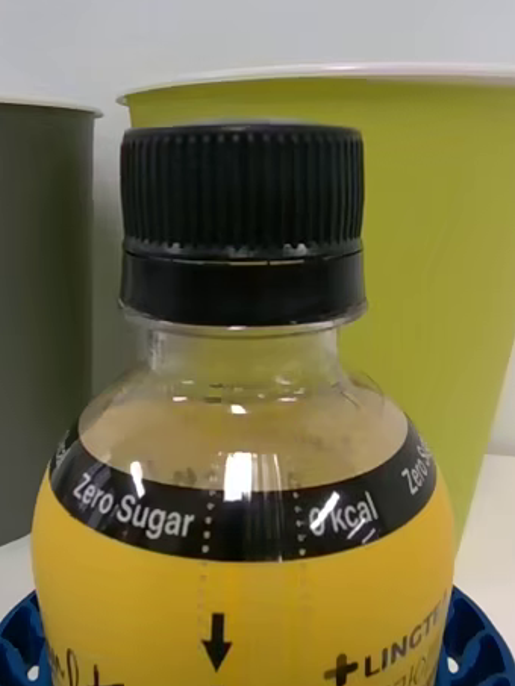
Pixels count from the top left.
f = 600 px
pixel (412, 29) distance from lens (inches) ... 14
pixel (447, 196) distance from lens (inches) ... 8
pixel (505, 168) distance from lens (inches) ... 9
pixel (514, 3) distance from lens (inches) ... 13
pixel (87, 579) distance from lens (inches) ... 3
